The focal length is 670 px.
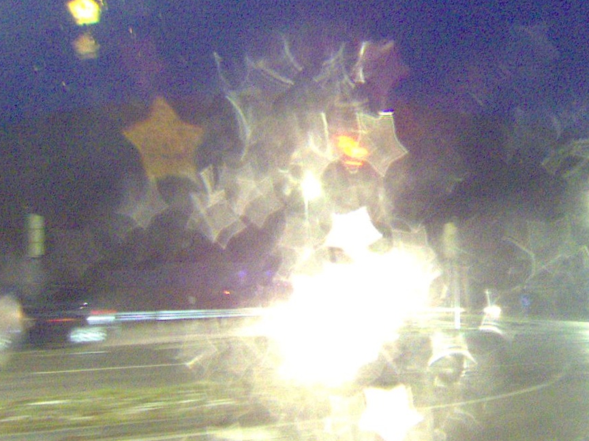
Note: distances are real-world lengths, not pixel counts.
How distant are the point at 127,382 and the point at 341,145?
14.6ft

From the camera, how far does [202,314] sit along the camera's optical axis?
24867mm

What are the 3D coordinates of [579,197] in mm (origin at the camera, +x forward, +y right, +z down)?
(38427, 16322, -1254)

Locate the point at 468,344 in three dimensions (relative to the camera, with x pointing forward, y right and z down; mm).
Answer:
(15166, 4005, 2738)

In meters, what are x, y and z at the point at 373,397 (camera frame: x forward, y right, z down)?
(8.24, 0.99, 2.13)

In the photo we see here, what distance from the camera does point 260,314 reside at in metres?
30.3

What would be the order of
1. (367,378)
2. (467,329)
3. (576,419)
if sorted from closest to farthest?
(576,419) < (367,378) < (467,329)

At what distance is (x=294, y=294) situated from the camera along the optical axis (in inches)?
1490

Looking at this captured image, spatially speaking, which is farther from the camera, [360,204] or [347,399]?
[360,204]

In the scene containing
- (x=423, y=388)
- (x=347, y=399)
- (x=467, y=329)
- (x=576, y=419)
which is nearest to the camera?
(x=576, y=419)

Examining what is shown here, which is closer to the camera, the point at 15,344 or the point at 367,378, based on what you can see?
the point at 367,378

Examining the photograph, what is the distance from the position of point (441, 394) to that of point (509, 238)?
2115 cm

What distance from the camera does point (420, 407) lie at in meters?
7.86

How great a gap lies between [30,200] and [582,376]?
15.4m

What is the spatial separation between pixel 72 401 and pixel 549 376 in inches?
282

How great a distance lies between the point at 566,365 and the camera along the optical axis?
1151cm

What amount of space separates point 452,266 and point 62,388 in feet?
53.9

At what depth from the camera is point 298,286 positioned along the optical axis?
1498 inches

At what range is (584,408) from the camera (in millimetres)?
7732

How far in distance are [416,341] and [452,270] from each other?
23.3 feet

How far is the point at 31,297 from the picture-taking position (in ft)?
51.5

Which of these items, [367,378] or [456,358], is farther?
[456,358]

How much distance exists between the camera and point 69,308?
16.5 meters
